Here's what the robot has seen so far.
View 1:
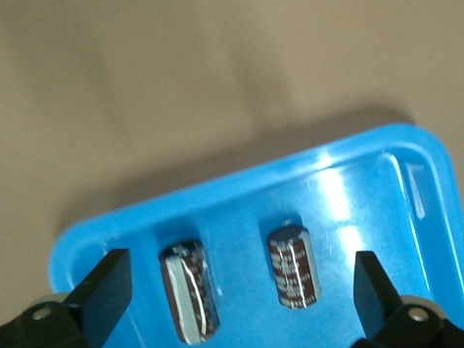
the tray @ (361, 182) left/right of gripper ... Right
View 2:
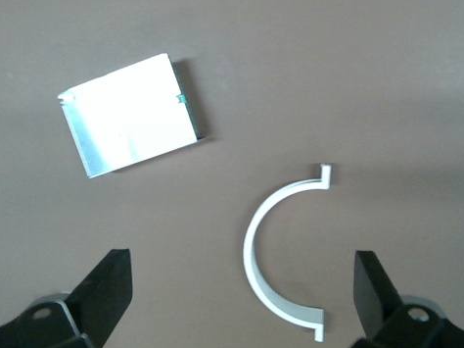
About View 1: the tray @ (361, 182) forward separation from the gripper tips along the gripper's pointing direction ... 103 mm
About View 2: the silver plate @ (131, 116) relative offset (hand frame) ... 134 mm to the left / 52 mm up / 245 mm forward
